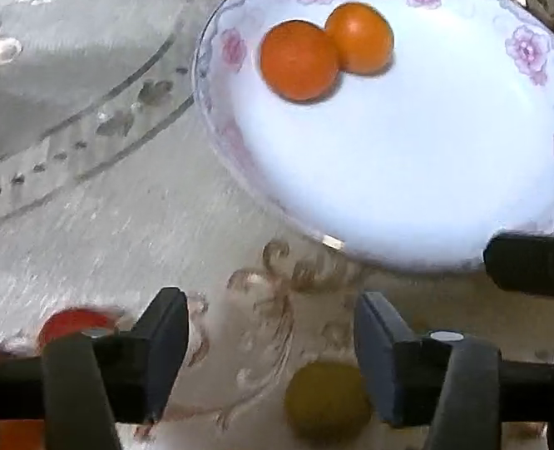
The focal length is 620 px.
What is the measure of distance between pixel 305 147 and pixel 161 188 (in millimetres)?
62

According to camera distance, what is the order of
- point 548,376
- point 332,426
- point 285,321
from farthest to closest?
point 285,321 → point 332,426 → point 548,376

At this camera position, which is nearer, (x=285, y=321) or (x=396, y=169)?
(x=285, y=321)

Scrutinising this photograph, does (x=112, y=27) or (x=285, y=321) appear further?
(x=112, y=27)

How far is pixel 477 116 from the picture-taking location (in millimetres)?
277

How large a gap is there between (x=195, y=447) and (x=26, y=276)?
88mm

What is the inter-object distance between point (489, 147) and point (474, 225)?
0.045m

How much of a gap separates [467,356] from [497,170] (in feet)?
0.599

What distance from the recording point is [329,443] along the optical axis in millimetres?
199

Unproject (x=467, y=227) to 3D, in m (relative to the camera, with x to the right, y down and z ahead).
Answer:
(0.077, 0.002, 0.242)

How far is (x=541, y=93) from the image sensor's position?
0.895 feet

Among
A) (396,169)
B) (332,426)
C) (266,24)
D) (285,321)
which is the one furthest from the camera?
(266,24)

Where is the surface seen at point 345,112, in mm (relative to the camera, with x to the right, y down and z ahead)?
(30, -49, 270)

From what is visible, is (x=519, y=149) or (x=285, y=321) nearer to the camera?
(x=285, y=321)

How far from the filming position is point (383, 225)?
0.240 meters

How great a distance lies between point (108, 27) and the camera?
286 mm

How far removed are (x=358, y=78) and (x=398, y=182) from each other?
5.9 cm

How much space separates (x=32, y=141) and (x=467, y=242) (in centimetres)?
18.4

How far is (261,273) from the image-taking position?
9.13 inches

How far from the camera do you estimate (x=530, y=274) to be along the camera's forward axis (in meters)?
0.165

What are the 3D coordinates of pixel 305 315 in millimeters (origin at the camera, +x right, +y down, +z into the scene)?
(10, 33, 225)

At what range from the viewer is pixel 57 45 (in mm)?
278

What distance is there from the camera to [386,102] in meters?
0.276
